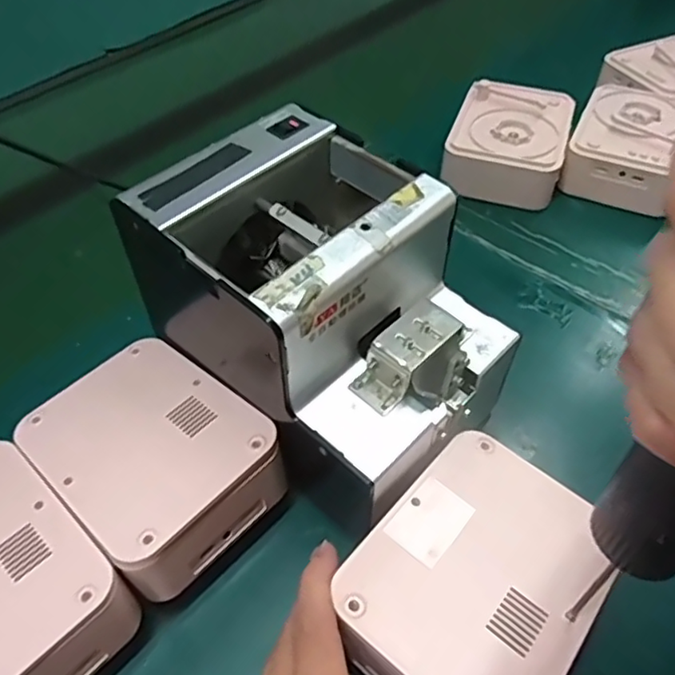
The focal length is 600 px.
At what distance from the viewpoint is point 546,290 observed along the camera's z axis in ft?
1.51

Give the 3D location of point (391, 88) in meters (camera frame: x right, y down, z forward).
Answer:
(0.064, -0.299, 0.725)

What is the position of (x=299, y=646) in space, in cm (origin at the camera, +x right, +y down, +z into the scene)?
(-1.5, 12.5, 24.4)

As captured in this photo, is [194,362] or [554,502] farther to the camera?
[194,362]

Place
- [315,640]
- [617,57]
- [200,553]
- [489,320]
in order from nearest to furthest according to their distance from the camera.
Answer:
[315,640] → [200,553] → [489,320] → [617,57]

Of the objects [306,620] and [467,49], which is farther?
[467,49]

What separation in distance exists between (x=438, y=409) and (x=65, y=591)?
0.626 feet

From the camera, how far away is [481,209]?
20.39 inches

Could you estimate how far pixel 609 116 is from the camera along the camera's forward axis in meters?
0.53

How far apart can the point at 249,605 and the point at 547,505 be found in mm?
166

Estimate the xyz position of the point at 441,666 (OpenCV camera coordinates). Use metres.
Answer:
(0.042, 0.135, 0.246)

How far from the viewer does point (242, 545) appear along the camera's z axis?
1.072 ft

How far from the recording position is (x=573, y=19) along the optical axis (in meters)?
0.91

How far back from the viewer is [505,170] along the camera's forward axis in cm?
50.2

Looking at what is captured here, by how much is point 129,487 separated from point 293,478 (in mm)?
89

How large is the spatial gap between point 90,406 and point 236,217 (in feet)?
0.44

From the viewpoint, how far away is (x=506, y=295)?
0.46m

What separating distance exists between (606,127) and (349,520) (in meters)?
0.41

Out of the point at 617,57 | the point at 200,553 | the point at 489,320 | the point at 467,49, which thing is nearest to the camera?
the point at 200,553

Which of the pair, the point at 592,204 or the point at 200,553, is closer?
the point at 200,553

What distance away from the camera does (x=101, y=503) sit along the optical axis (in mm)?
292

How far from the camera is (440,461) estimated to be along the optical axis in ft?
1.03

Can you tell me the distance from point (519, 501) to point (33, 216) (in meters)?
0.47
